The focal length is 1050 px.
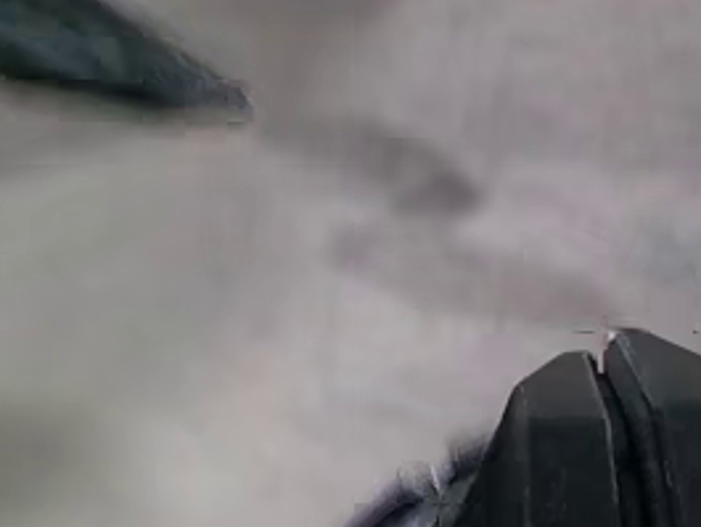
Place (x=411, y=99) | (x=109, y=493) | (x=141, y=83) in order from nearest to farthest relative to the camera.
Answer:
(x=141, y=83) → (x=109, y=493) → (x=411, y=99)

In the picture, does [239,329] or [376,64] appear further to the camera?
[376,64]

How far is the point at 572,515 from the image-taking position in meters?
0.07

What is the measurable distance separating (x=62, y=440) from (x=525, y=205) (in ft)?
0.36

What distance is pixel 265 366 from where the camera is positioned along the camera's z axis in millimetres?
225

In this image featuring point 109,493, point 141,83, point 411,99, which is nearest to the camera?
point 141,83

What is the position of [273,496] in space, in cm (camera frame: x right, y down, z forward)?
(-1.4, 4.5, 20.3)

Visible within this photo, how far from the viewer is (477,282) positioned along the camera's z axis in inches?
8.76

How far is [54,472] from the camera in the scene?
223 millimetres

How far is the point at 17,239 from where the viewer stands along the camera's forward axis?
27.5 cm

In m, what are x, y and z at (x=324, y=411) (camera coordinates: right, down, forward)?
(-0.005, 0.030, 0.213)

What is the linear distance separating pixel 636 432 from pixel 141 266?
7.65 inches

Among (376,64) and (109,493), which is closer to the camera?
(109,493)

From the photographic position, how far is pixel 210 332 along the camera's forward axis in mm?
236

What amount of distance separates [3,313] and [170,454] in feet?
0.22

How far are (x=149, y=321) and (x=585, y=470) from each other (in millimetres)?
183

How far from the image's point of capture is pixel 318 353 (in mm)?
223

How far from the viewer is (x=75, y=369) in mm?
240

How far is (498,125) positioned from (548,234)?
38mm

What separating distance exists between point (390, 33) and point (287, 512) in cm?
14.0

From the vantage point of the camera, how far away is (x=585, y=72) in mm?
255

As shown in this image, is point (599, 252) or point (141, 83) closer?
point (141, 83)

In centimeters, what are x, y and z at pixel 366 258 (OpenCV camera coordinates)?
(0.4, -0.1, 23.6)
